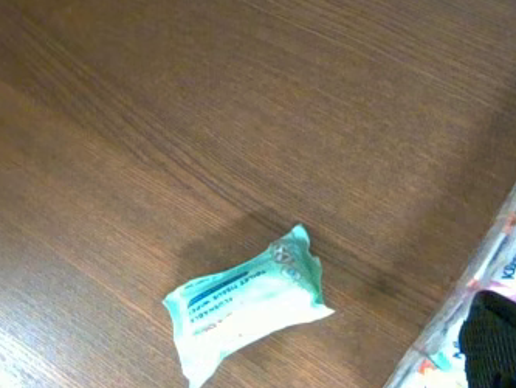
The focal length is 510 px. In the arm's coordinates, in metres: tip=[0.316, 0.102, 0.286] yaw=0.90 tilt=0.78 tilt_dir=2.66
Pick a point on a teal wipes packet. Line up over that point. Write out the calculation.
Teal wipes packet: at (231, 306)
Where the gripper would land: (286, 309)
Offset right in the picture ≈ -0.037 m
Offset up in the picture ≈ 0.002 m
Picture right, in the arm's axes = (cos(yaw), sin(yaw)) = (cos(0.90), sin(0.90)) = (0.622, 0.783)
Picture up, in the arm's axes = (-sin(yaw), cos(yaw)) = (-0.783, 0.622)
Move = offset right × picture right + offset up × picture up = -0.037 × (0.622, 0.783) + 0.002 × (-0.783, 0.622) = (-0.025, -0.028) m
Goal = tip + move = (0.316, 0.102) + (-0.025, -0.028) = (0.291, 0.074) m
Length of the move = √((-0.025)² + (-0.028)²) = 0.038 m
Already lined up (within 0.02 m)? 0.038 ≥ 0.02, so no
